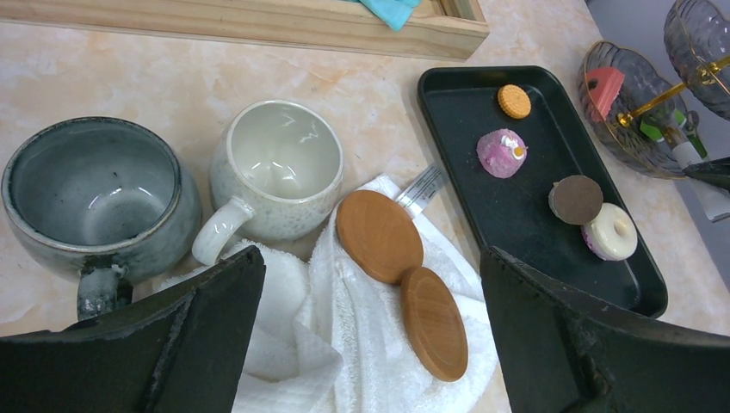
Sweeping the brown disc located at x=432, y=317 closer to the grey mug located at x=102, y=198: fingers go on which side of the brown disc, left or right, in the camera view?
right

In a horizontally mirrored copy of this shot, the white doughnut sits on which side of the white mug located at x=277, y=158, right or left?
left

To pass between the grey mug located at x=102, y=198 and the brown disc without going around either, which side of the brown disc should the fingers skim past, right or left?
left

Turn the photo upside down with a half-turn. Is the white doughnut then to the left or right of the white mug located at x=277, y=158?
left

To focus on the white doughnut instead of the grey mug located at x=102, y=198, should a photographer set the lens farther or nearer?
farther

